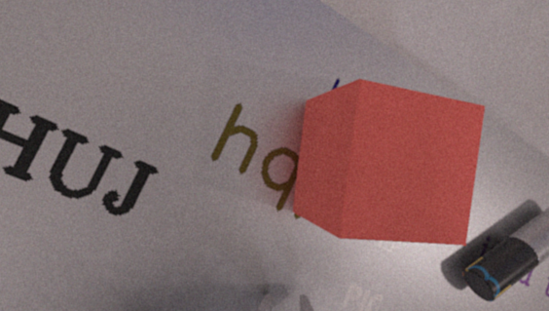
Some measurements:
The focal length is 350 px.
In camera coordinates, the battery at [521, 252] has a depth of 126 mm.
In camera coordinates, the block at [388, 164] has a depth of 83 mm.
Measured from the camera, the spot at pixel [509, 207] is 140 mm away.
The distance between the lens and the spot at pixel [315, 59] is 118 mm.
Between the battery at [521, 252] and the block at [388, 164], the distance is 87 mm.
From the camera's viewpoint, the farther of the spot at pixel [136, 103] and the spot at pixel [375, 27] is the spot at pixel [375, 27].
